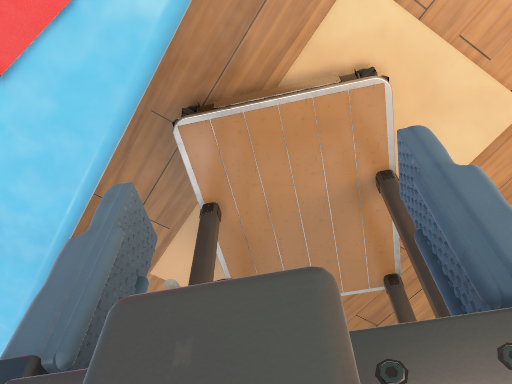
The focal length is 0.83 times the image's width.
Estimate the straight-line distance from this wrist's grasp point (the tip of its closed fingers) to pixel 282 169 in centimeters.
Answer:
103.6

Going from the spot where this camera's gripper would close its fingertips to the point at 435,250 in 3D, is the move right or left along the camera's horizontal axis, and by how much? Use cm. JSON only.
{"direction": "right", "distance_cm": 4.8}

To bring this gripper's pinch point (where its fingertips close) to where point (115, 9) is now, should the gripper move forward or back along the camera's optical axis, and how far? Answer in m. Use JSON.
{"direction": "forward", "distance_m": 0.257}

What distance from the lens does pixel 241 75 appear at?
118.4 centimetres

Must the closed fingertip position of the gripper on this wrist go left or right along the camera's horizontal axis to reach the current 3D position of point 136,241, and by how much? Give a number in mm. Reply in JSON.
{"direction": "left", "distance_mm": 46}

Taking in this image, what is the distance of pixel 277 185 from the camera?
1.220 m

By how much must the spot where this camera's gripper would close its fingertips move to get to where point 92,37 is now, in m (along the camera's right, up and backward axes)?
(-0.170, 0.155, -0.272)

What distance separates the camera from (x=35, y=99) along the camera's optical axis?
0.467 meters

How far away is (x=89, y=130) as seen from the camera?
48.7cm

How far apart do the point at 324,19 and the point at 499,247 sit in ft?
3.654

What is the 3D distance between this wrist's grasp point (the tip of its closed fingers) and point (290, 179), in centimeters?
105.5

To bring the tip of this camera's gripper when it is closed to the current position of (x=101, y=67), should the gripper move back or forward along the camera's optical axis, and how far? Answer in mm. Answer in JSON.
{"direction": "forward", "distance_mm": 289}

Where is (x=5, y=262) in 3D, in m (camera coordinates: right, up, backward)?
(-0.353, -0.099, -0.600)

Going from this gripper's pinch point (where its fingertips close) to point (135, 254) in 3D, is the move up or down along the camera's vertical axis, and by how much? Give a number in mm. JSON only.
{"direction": "down", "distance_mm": 23}

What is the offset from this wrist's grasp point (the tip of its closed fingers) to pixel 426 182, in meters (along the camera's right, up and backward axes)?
(0.043, 0.001, 0.041)

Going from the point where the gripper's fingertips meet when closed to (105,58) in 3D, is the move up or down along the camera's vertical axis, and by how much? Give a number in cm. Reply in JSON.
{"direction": "up", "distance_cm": 13.7}

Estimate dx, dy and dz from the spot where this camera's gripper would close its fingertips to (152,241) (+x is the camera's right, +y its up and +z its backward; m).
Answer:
(-0.044, -0.021, -0.006)

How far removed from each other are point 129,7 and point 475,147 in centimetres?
119.7

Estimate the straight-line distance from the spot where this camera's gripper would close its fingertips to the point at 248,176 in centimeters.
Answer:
104.6
